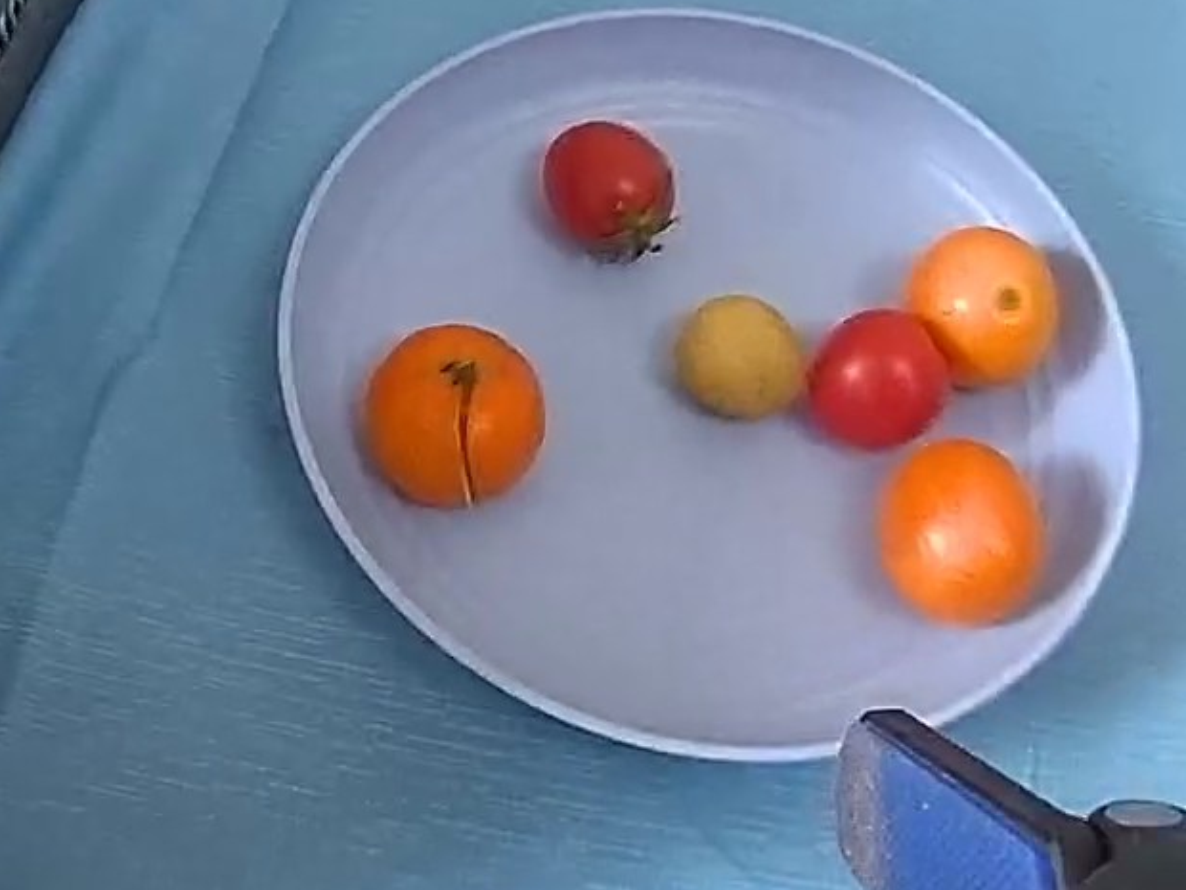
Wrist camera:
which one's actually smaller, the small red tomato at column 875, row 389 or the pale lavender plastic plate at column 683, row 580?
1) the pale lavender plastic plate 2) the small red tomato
2
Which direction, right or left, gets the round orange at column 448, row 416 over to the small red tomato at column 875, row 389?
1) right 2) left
1
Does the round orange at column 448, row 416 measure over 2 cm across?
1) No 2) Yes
2
